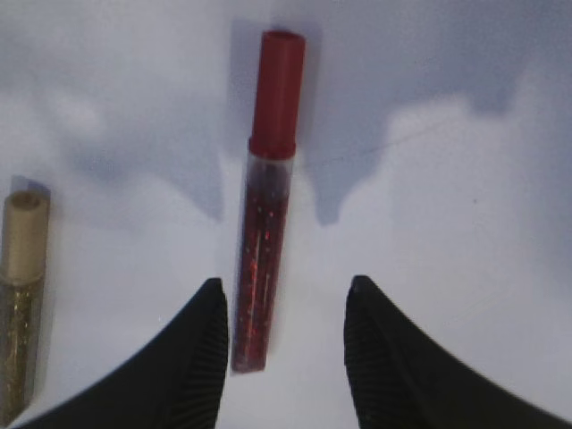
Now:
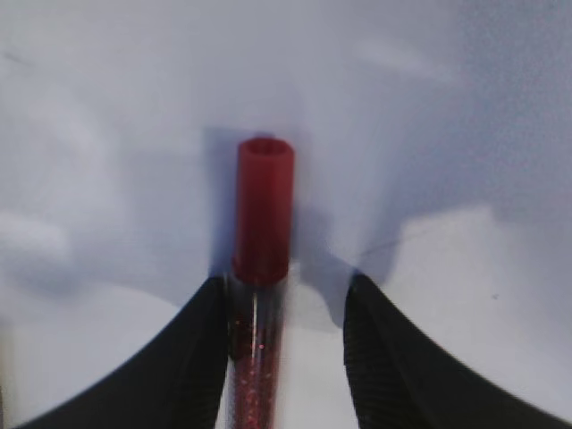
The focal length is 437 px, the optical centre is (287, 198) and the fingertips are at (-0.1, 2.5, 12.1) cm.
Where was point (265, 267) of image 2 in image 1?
[276, 144]
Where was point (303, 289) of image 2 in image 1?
[305, 185]
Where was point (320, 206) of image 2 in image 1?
[326, 104]
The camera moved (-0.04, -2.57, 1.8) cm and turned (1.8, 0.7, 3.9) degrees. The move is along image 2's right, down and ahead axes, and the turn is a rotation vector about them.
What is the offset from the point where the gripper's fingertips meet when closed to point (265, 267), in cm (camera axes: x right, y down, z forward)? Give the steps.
In image 1: (276, 144)
Lens distortion: small
Corrected for the turn = (276, 144) rotated by (-1.8, -0.7, -3.9) degrees = (268, 159)
Parallax in y = 159 - 267 = -108 px
Pixels from centre = 159 - 198 = -39 px
Depth = (focal length * move down - pixels from centre * move ahead) / parallax = (437 * (-2.57) - (-39) * 1.8) / (-108) = (-1123.09 - (-70.2)) / (-108) = -1052.89 / (-108) = 9.7 cm
Right of the camera = (x - centre x) * depth / focal length = (265 - 287) * 9.7 / 437 = -0.5 cm
Down from the camera = (y - centre y) * depth / focal length = (267 - 198) * 9.7 / 437 = 1.5 cm
Offset = (right, down, depth) - fingertips = (-0.5, 1.5, 9.7) - (-0.1, 2.5, 12.1) = (-0.4, -1.0, -2.4) cm
Would the fingertips close on that exact spot? no
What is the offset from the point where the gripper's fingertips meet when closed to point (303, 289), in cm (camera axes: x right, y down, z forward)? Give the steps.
In image 1: (305, 185)
Lens distortion: small
Corrected for the turn = (305, 185) rotated by (-1.8, -0.7, -3.9) degrees = (299, 198)
Parallax in y = 198 - 289 = -91 px
Pixels from centre = 198 - 198 = 0 px
Depth = (focal length * move down - pixels from centre * move ahead) / parallax = (437 * (-2.57) - 0 * 1.8) / (-91) = (-1123.09 - 0) / (-91) = -1123.09 / (-91) = 12.3 cm
Right of the camera = (x - centre x) * depth / focal length = (303 - 287) * 12.3 / 437 = 0.5 cm
Down from the camera = (y - centre y) * depth / focal length = (289 - 198) * 12.3 / 437 = 2.6 cm
Offset = (right, down, depth) - fingertips = (0.5, 2.6, 12.3) - (-0.1, 2.5, 12.1) = (0.6, 0.1, 0.2) cm
Would the fingertips close on that exact spot? yes
